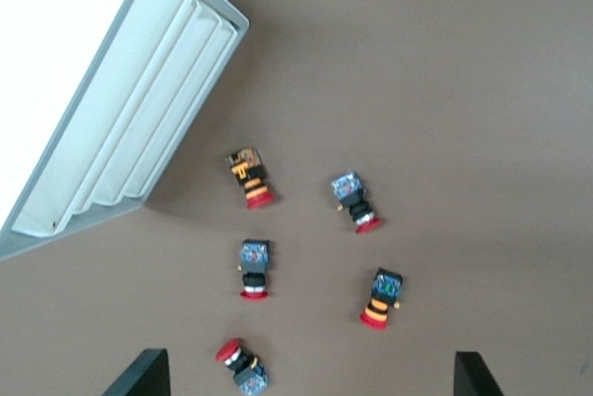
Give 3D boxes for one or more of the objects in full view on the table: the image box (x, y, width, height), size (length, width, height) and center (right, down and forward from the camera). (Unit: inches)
1. small toy figure: [226, 148, 49, 61], [2.9, 1.4, 1.4], [-2.2, -1.1, 25.2] in

